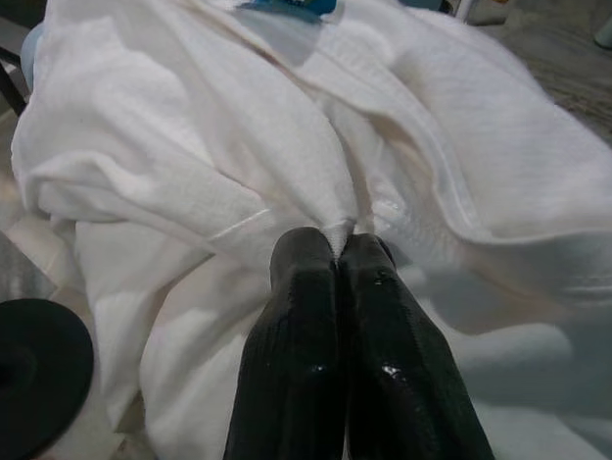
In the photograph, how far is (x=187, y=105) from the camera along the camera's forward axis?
13.8 cm

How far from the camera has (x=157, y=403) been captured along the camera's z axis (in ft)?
0.437

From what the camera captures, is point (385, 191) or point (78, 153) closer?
point (385, 191)

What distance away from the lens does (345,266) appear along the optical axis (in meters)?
0.082

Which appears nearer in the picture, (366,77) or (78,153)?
(366,77)

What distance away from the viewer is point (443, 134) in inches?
4.33

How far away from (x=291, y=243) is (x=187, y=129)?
0.231 ft

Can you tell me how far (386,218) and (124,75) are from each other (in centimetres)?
12.3

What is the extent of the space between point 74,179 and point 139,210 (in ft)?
0.140

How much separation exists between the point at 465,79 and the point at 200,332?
4.48 inches

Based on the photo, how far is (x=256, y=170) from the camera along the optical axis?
0.383 feet

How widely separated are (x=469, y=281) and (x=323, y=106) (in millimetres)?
66

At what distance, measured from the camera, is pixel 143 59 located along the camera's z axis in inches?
6.31

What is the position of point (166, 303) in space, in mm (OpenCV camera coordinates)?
(-50, 27, 143)

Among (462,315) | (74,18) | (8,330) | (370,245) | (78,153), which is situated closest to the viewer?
(370,245)

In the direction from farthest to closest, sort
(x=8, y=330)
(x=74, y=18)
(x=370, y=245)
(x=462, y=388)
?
1. (x=8, y=330)
2. (x=74, y=18)
3. (x=370, y=245)
4. (x=462, y=388)

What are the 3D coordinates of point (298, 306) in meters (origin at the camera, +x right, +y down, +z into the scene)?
(-0.001, 0.012, 0.064)

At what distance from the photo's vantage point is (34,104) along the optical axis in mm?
203

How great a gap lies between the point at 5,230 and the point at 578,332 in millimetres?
1065

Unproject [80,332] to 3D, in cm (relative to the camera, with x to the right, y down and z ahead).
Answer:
(-44.7, 20.3, 78.4)

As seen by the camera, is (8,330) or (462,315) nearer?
(462,315)

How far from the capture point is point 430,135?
11.0 cm

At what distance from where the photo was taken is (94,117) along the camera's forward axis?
157mm
